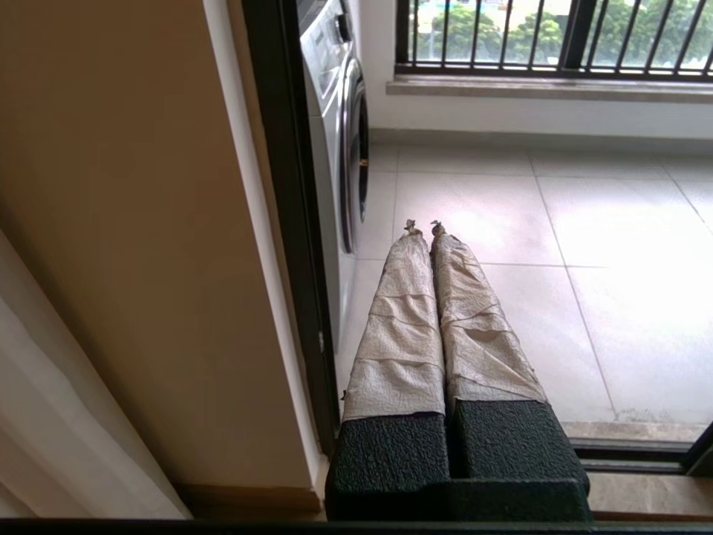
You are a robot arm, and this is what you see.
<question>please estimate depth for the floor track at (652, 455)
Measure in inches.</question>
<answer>Around 43.5 in.</answer>
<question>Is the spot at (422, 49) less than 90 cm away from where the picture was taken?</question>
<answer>no</answer>
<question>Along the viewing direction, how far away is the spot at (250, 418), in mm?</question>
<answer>The depth is 808 mm.</answer>
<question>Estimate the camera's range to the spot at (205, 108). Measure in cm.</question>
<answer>Depth: 45.7 cm.</answer>
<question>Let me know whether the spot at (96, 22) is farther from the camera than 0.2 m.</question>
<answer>yes</answer>
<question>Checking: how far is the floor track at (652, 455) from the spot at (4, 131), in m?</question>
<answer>Roughly 1.343 m.</answer>
